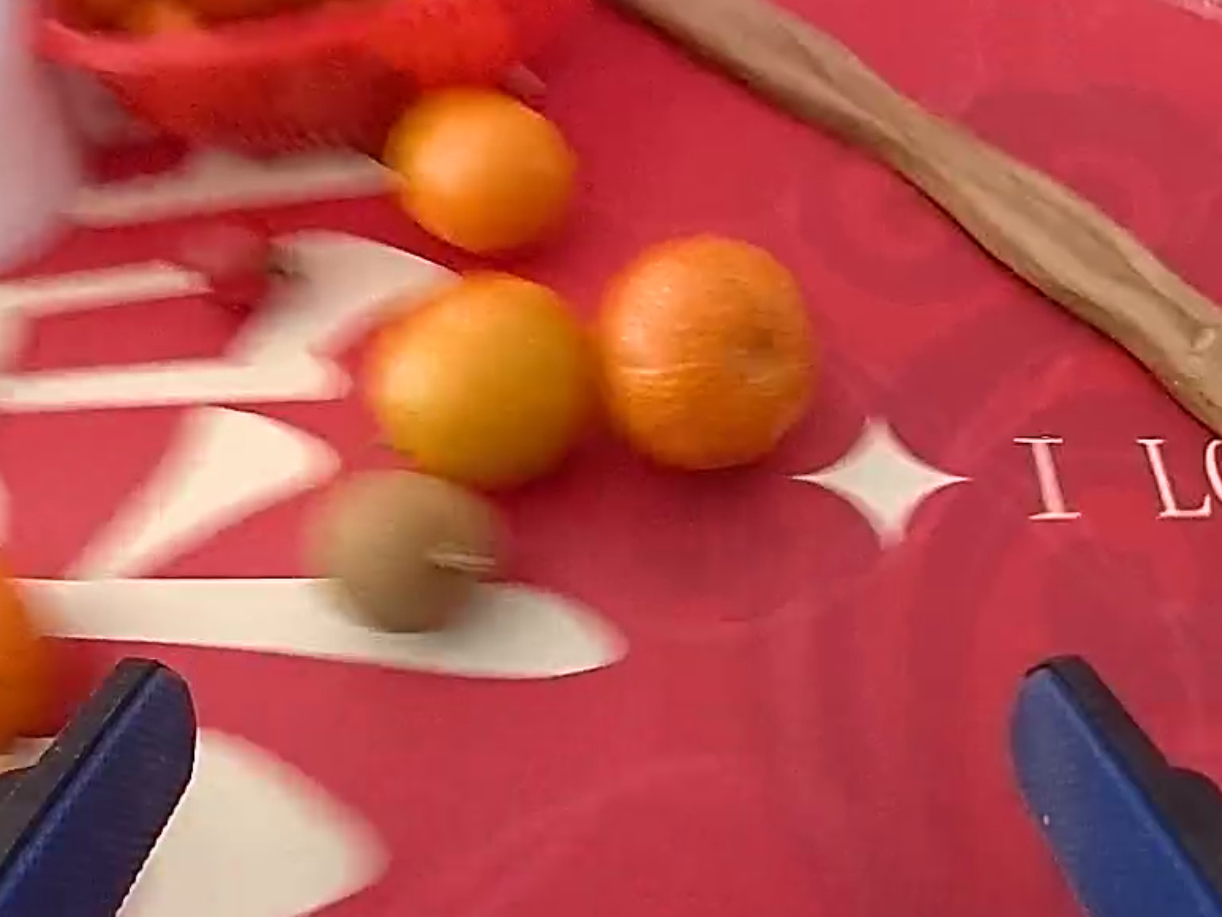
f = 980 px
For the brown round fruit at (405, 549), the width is 2.7 centimetres.
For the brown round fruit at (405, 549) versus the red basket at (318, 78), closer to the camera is the brown round fruit.
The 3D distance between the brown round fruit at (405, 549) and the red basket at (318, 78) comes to 11.4 centimetres.
